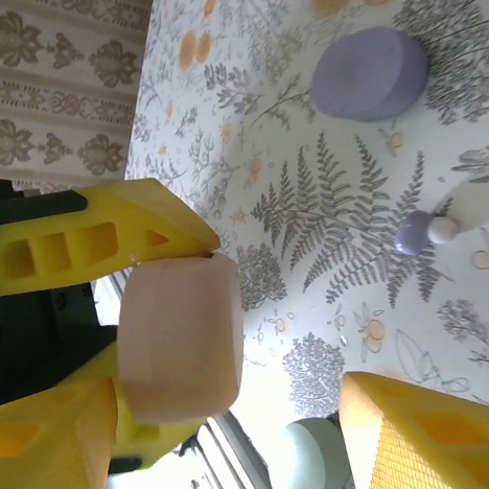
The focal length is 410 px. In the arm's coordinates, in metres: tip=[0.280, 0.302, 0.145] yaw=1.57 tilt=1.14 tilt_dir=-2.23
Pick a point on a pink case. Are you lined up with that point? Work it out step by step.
Pink case: at (181, 338)
Where the gripper would land, going straight down: (228, 393)
Error right in the image ≈ -0.001 m
Error up in the image ≈ 0.013 m
Image right, in the arm's axes = (cos(yaw), sin(yaw)) = (cos(1.57), sin(1.57)) = (0.001, 1.000)
Image up, in the arm's axes = (-sin(yaw), cos(yaw)) = (-1.000, 0.001)
Move = error right · image right + error up · image up = -0.001 · (0.001, 1.000) + 0.013 · (-1.000, 0.001) = (-0.013, -0.001) m
Goal = tip + move = (0.280, 0.302) + (-0.013, -0.001) = (0.267, 0.301) m
Length of the move = √((-0.013)² + (-0.001)²) = 0.013 m
Lined up (within 0.02 m)? 0.013 < 0.02, so yes
